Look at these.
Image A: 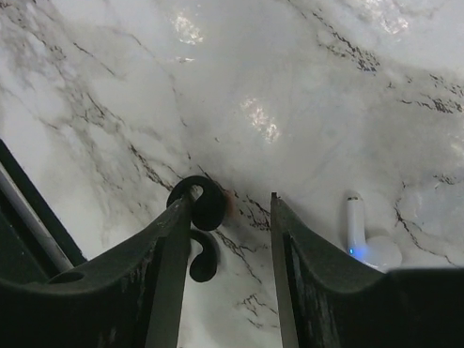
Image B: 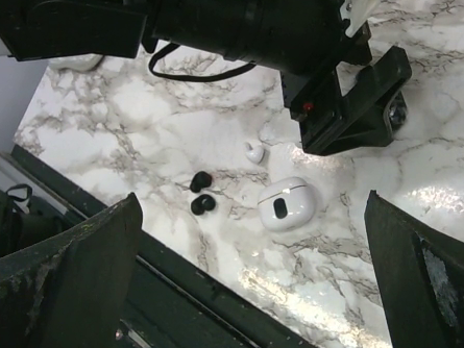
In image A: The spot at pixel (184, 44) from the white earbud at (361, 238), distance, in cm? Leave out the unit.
10.7
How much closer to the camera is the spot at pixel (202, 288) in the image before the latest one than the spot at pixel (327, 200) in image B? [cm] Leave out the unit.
18.6
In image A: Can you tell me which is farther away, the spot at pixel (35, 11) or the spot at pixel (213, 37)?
spot at pixel (35, 11)
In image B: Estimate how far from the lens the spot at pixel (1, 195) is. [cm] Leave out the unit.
51.0
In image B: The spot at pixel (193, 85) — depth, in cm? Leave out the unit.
51.2
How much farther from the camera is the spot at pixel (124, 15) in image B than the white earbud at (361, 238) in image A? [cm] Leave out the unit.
6.6
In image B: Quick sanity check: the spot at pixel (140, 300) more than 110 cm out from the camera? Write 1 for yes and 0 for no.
0
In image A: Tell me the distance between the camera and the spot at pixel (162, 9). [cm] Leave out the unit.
15.4
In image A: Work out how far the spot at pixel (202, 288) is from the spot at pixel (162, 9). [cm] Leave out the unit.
12.9
